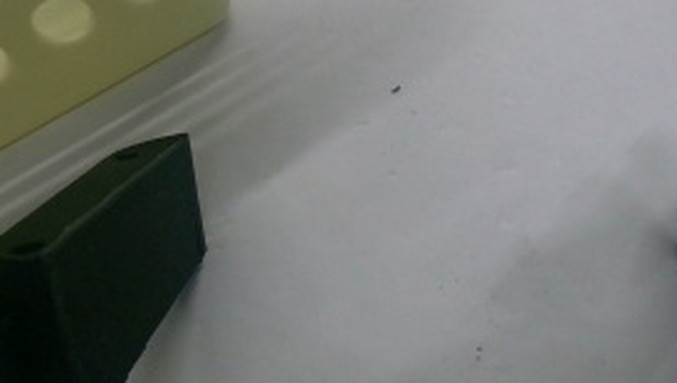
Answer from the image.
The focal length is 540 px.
Estimate how far from the lens pixel (628, 90) is. Give it in inches. Reply in plain English. Seen from the camera, pixel (628, 90) lies at a depth of 4.2 inches.
Estimate, in the real 3D scene, the distance from pixel (636, 109) to pixel (275, 174). Give it in inches. Reply in plain English. distance from pixel (636, 109) to pixel (275, 174) is roughly 3.0 inches
Depth reading at pixel (655, 85) (inches)? Reply in plain English. In camera coordinates, pixel (655, 85) has a depth of 4.2 inches.
How far does the camera sit from pixel (171, 161) (inches)? Reply in plain English. The picture puts pixel (171, 161) at a depth of 3.4 inches.
How far back from the lens is pixel (636, 109) (inches)? Reply in plain English. Measured from the camera, pixel (636, 109) is 4.1 inches away.
What depth would a depth sensor at the camera report for pixel (275, 174) (inches)? Reply in plain English. The z-distance from the camera to pixel (275, 174) is 4.2 inches.
